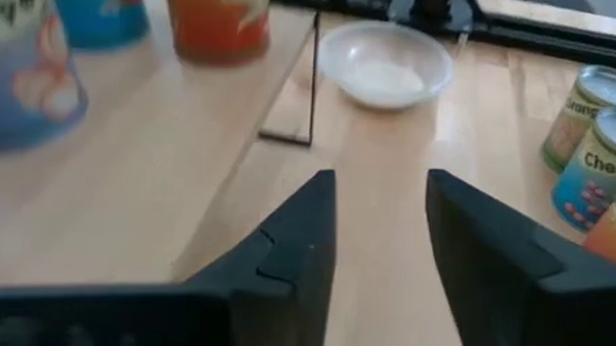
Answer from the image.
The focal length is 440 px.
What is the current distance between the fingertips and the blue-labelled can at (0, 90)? approx. 7.6in
